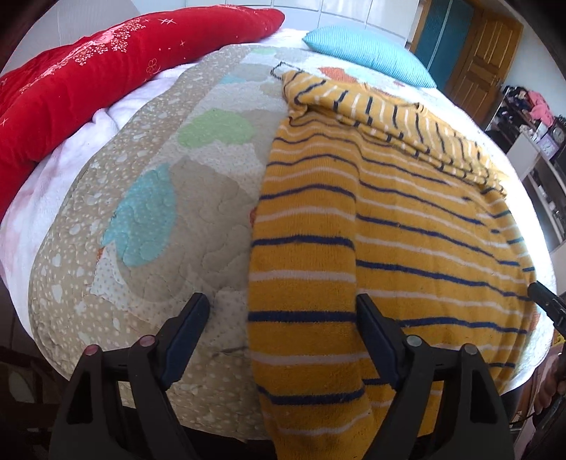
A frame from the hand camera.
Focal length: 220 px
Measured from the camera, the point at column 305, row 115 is 9 inches away.
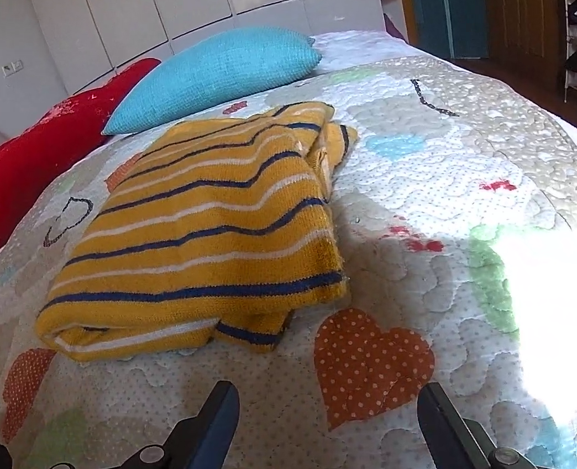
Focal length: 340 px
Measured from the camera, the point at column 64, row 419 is 6 inches away.
